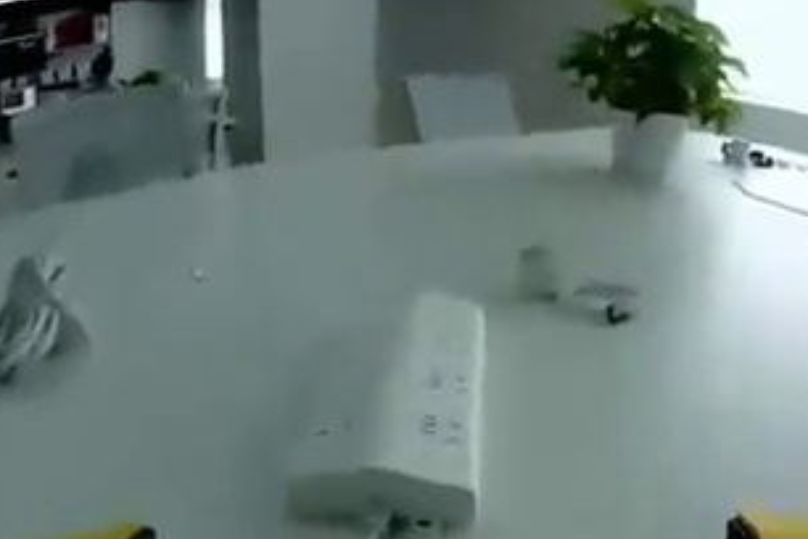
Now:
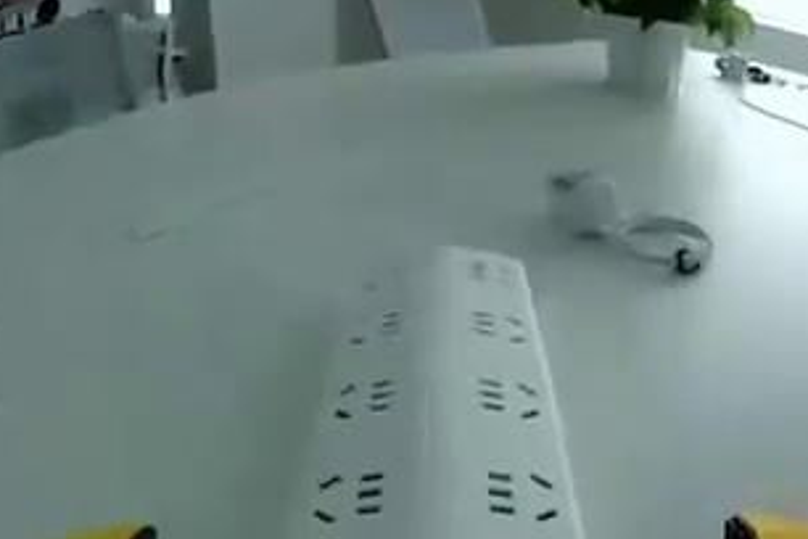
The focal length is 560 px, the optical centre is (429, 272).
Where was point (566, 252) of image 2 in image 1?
[524, 307]
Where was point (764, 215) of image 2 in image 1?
[705, 280]
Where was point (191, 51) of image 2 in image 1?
[241, 121]
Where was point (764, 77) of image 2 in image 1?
[766, 161]
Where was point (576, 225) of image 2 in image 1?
[536, 288]
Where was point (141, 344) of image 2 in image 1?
[206, 347]
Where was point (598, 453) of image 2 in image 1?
[508, 426]
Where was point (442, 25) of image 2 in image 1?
[471, 111]
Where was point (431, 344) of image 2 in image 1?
[402, 348]
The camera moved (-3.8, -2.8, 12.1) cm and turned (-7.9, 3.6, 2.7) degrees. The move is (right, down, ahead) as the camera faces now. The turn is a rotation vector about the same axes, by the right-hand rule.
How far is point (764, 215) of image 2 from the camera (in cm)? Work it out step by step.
Same point in image 1: (705, 280)
Lens distortion: too large to triangulate
Depth ≈ 40.8 cm
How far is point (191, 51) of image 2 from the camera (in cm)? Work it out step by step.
Same point in image 1: (241, 121)
Lens distortion: too large to triangulate
Depth ≈ 257.8 cm
